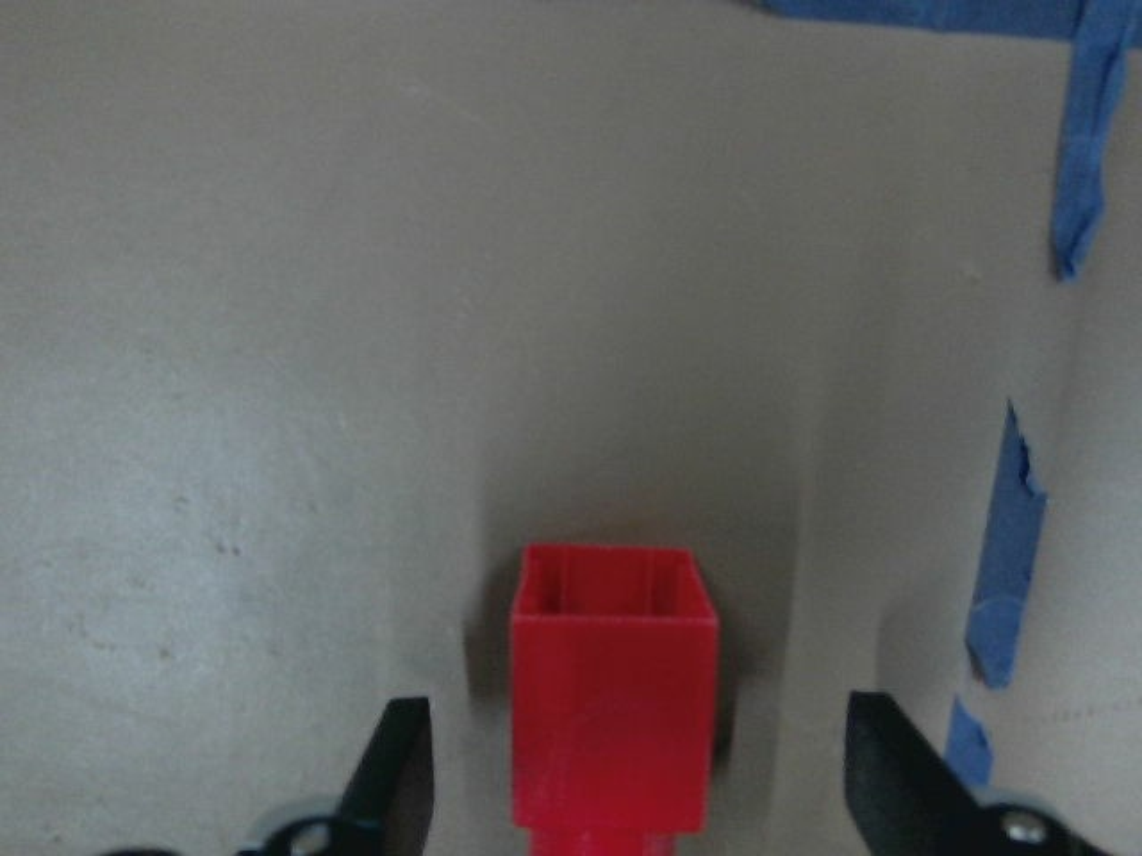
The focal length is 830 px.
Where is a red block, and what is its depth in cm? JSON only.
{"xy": [612, 623], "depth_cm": 12.3}
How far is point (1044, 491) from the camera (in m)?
0.152
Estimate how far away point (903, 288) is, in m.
0.144
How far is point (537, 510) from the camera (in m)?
0.153
